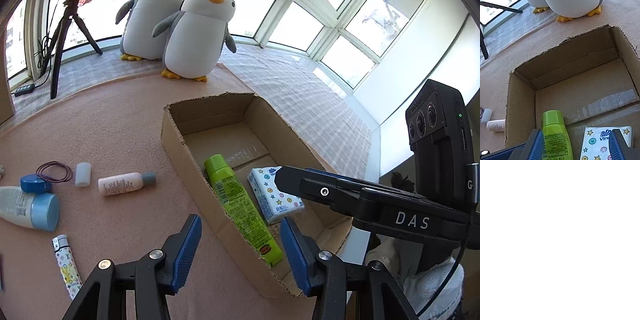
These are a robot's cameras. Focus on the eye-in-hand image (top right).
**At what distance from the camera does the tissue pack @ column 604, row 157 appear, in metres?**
approximately 0.158 metres

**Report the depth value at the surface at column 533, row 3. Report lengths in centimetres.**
approximately 45.9 centimetres

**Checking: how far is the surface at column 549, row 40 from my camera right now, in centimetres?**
approximately 37.1 centimetres

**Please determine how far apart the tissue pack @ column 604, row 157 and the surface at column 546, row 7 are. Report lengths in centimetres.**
approximately 42.6 centimetres

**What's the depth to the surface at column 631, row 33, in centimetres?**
approximately 27.5 centimetres

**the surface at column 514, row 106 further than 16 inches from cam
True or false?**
false

